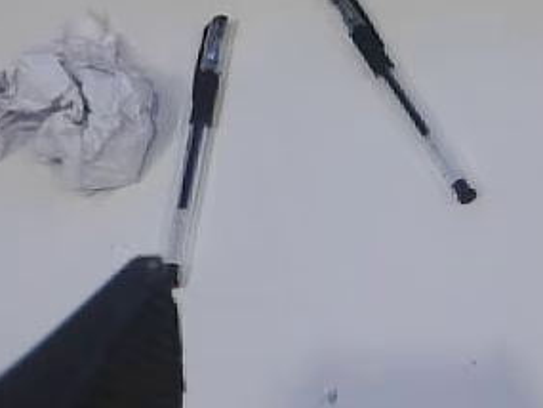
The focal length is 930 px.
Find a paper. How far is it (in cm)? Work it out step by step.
Position in the image: (73, 102)
Endpoints: (39, 49), (88, 190)
Span in the image = √((88 − 39)² + (190 − 49)²) = 149 px
True span ≈ 7.1 cm
Depth = focal length × true span / span in the image = 930 × 7.1 / 149 = 44.3 cm
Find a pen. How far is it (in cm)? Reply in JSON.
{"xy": [366, 39], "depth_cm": 46.5}
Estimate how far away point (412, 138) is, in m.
0.434
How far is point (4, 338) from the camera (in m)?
0.410
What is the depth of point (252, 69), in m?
0.477
